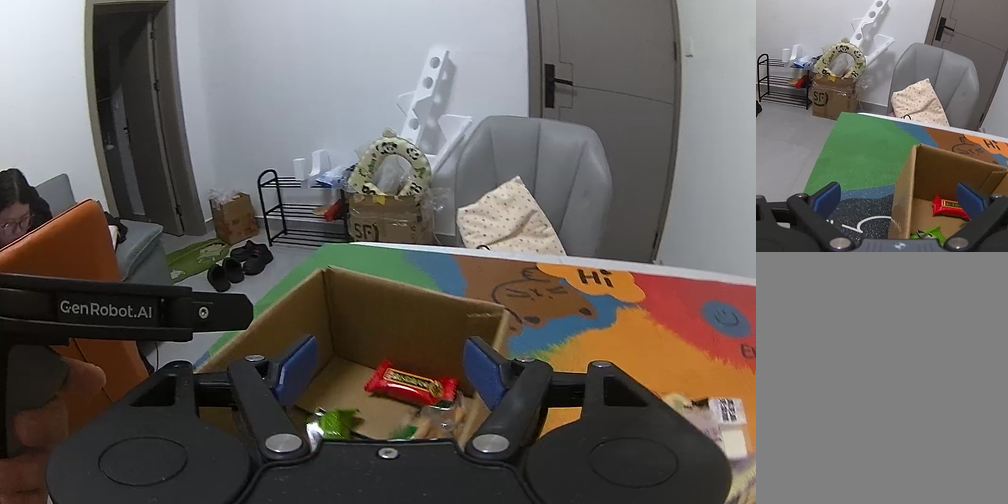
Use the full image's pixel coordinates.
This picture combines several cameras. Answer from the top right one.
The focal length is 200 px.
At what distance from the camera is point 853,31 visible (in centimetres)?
173.0

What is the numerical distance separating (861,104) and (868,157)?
5.418 feet

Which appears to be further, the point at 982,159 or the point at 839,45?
the point at 839,45

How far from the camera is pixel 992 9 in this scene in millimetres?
1485

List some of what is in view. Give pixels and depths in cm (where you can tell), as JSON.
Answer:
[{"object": "open cardboard box", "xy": [939, 164], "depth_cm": 26.7}, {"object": "grey armchair", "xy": [936, 83], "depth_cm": 107.4}, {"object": "green packet", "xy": [928, 234]}, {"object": "red snack bar", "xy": [949, 206], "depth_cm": 27.2}]

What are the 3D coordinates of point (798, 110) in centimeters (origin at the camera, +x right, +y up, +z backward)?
(-85.8, 16.6, -193.2)

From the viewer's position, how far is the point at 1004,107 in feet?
5.435

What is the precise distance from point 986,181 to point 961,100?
2.682 feet

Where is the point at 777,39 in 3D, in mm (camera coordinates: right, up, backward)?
(-1127, 926, -1782)

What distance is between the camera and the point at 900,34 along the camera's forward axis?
1.728 metres

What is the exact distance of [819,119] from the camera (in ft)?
6.056

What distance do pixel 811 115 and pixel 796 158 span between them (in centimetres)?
61.6

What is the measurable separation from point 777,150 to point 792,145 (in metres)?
0.135

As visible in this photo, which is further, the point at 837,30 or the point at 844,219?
the point at 837,30

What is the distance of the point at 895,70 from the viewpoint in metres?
1.005

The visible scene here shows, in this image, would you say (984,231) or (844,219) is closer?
(984,231)

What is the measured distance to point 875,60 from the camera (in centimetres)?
185.6

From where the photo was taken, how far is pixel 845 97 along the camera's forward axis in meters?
1.714
